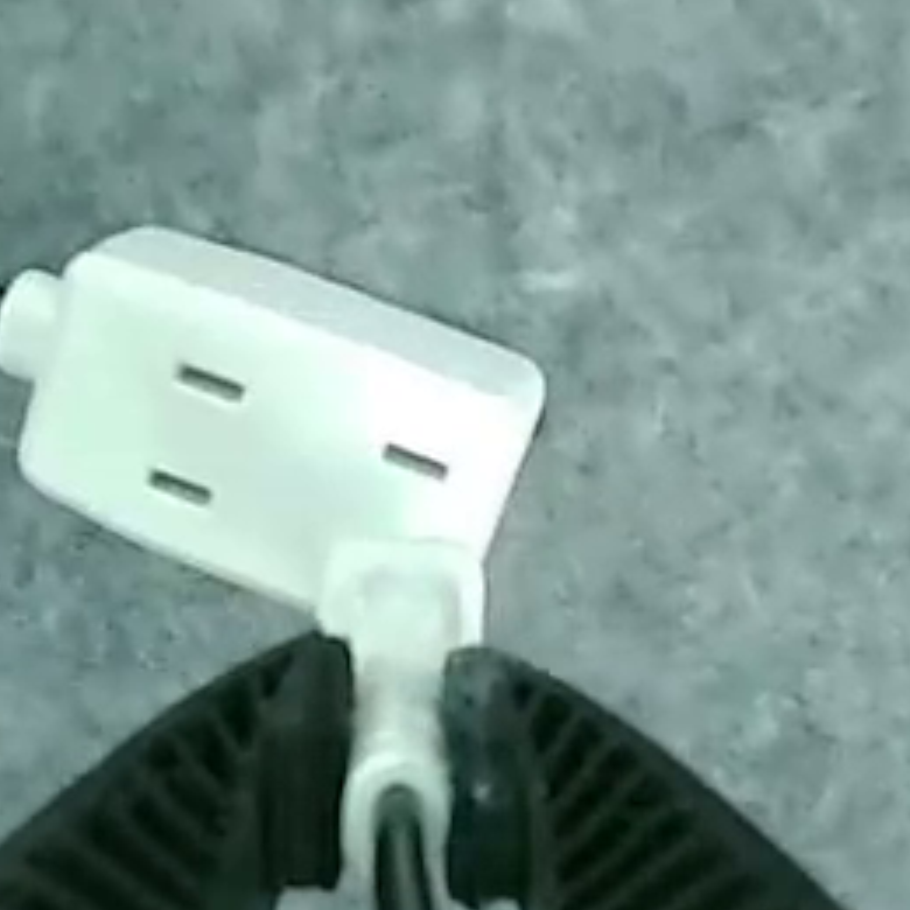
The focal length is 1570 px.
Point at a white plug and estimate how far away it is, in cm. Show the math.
Pixel: (236, 411)
Opposite edges: (194, 564), (304, 273)
Size in the image = sqrt((304 - 194)^2 + (564 - 273)^2) = 311 px
Actual size ≈ 3.2 cm
Distance from the camera = focal length * actual size / size in the image = 1570 * 3.2 / 311 = 16.2 cm
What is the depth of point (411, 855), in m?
0.111
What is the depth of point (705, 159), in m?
0.159
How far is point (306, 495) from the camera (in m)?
0.156
